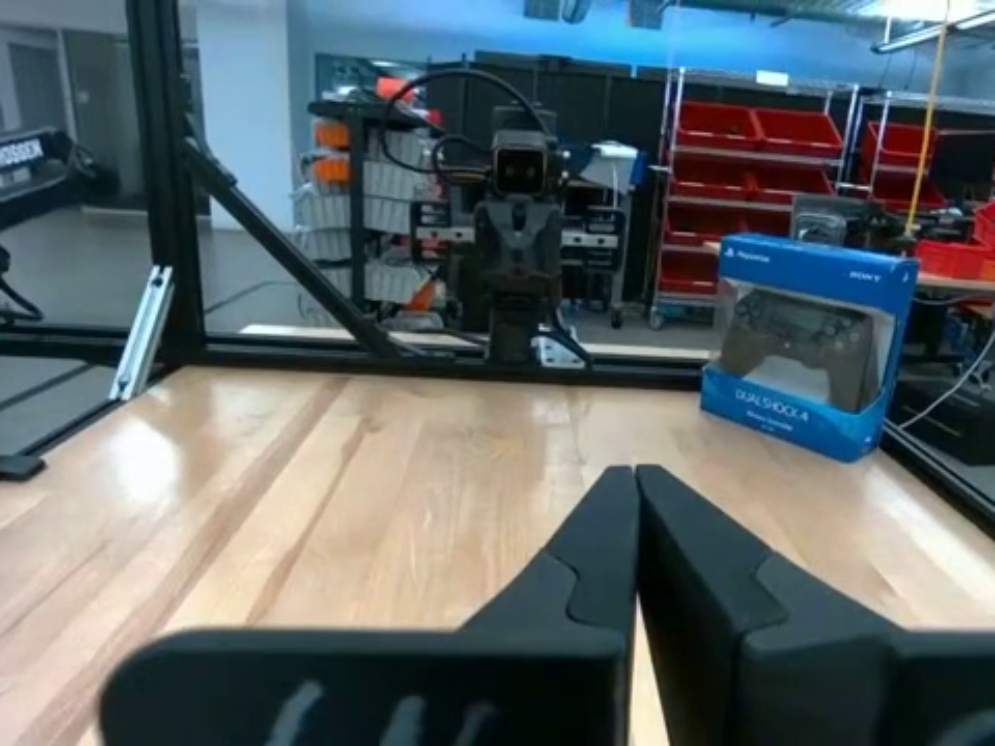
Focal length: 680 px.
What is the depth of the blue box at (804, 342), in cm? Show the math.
Actual size ≈ 17.7 cm
Opposite edges: (789, 439), (821, 245)
Size in the image = √((821 − 789)² + (439 − 245)²) = 197 px
Distance = focal length × actual size ÷ size in the image = 680 × 17.7 ÷ 197 = 61.1 cm
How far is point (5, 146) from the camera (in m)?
0.710
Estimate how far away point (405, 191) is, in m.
2.391
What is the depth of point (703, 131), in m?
3.531
